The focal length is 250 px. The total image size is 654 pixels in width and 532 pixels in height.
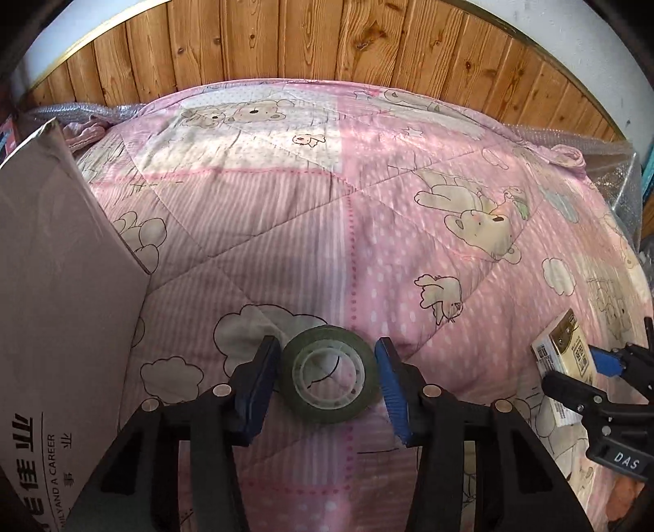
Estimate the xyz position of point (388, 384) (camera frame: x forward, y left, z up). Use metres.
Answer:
(0.094, -0.025, -0.044)

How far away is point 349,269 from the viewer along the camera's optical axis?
151 millimetres

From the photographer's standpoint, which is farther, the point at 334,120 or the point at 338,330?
the point at 334,120

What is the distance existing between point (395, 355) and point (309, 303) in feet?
0.184

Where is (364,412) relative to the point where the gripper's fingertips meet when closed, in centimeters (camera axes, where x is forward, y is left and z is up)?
(-2.1, -1.9, -3.1)

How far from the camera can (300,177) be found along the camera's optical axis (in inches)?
7.60

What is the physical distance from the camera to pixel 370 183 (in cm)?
19.6

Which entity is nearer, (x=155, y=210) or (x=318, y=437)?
(x=318, y=437)

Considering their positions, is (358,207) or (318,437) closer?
(318,437)

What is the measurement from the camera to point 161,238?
0.153 m

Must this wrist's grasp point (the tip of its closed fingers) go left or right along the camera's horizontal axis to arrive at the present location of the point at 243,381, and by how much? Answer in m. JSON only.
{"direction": "left", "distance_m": 0.030}

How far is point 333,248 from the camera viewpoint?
0.518ft

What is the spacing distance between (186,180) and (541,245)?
351mm

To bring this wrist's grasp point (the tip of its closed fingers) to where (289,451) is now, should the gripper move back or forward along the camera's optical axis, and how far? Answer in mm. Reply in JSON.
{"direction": "back", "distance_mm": 34}

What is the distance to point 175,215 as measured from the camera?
0.165m

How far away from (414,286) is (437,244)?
0.145ft

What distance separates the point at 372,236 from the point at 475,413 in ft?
0.415

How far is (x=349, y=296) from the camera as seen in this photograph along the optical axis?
14.1 centimetres

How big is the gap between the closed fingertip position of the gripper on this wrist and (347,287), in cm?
3.4

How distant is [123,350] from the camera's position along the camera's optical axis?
0.338 ft

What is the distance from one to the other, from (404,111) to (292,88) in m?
0.171

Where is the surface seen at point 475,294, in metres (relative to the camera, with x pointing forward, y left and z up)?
(0.149, -0.101, -0.011)

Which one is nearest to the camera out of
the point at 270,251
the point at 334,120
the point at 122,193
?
the point at 270,251

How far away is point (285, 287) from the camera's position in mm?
141

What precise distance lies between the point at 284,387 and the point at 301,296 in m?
0.051

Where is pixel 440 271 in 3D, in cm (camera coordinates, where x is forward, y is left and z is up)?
(15.6, -7.6, 0.4)

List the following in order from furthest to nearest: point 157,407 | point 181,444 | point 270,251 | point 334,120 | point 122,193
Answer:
point 334,120 → point 122,193 → point 270,251 → point 181,444 → point 157,407
